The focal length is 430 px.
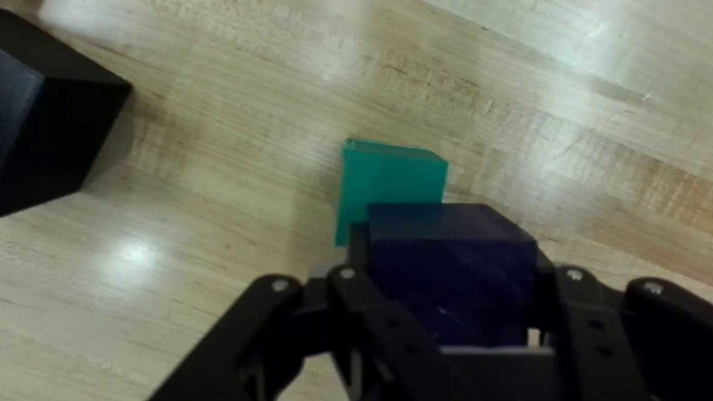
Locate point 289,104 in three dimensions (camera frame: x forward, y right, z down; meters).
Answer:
(0.221, -0.035, -0.049)

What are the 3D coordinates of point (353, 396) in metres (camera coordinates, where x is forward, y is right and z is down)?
(0.108, -0.001, 0.049)

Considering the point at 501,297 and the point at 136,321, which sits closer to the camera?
the point at 501,297

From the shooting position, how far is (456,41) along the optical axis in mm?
215

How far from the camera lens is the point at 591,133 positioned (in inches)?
8.87

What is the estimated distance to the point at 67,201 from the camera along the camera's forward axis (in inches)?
9.09

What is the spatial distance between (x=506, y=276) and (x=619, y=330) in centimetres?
4.0

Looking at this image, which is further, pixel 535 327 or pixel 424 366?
pixel 535 327

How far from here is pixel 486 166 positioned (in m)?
0.229

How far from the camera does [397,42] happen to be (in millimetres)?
215

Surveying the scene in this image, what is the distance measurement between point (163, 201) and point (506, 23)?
0.657 ft

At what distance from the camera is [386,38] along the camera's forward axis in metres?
0.214

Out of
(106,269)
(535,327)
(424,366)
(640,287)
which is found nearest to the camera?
(424,366)

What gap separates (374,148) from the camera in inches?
7.59

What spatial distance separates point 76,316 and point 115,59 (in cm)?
14.5

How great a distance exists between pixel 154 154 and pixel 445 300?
6.80 inches

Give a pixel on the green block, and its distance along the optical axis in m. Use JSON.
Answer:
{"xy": [392, 178], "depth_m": 0.177}

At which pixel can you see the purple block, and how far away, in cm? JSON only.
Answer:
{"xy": [452, 289], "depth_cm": 13.0}

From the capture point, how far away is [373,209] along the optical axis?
0.164 metres
